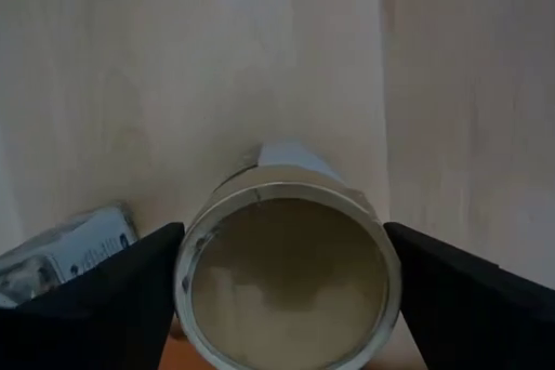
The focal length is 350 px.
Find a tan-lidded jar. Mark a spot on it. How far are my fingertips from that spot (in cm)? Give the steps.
Where the fingertips would meet: pixel (285, 235), depth ≈ 10.9 cm
Tan-lidded jar: pixel (282, 272), depth ≈ 9.0 cm
Forward = object depth − fingertip depth = 9.0 − 10.9 = -1.9 cm
Right of the fingertips ≈ -0.2 cm
Down from the fingertips ≈ 0.6 cm
Straight-line distance = √(forward² + right² + down²) = √((-1.9)² + (-0.2)² + 0.6²) = 2.0 cm
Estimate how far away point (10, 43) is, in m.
0.189
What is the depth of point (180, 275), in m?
0.087
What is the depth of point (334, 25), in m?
0.178
